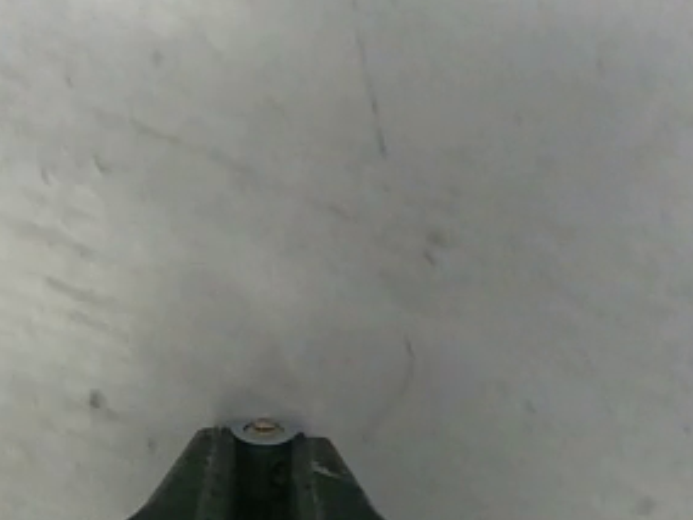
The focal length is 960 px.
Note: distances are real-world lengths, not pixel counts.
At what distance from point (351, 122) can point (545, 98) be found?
0.028 m

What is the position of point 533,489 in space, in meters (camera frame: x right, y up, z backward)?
(0.030, -0.037, -0.154)

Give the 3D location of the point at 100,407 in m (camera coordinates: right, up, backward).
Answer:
(-0.038, -0.023, -0.146)

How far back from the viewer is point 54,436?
0.147 metres

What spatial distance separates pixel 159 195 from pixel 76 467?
4.6 cm

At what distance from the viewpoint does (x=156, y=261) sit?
142mm

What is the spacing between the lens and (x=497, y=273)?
0.146 meters

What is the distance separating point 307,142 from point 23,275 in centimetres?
4.7

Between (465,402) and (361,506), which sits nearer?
(361,506)

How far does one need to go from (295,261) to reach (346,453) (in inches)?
1.27

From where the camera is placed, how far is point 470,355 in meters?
0.149

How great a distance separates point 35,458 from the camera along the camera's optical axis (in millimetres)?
147

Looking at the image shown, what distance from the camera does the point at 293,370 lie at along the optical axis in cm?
14.7

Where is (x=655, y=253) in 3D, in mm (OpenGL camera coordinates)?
(46, 1, -147)

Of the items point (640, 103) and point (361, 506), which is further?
point (640, 103)

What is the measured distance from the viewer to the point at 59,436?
147 mm

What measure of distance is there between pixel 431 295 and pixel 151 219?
0.142 feet

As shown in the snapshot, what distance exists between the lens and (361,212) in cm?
14.3

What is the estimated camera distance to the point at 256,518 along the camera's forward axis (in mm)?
139

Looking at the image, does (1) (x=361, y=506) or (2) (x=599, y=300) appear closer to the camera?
(1) (x=361, y=506)

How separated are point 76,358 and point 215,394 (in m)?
0.022
